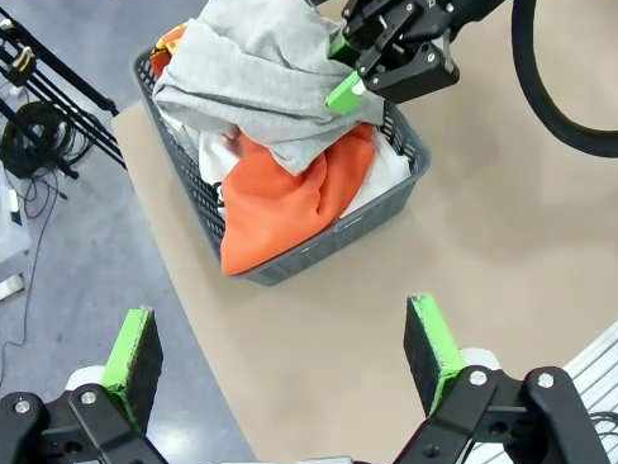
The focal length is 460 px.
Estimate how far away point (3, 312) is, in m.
1.509
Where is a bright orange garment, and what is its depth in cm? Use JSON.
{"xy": [277, 209], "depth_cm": 38.7}
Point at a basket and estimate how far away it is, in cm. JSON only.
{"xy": [397, 128], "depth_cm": 43.8}
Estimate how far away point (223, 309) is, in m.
0.516
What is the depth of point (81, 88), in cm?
153.0
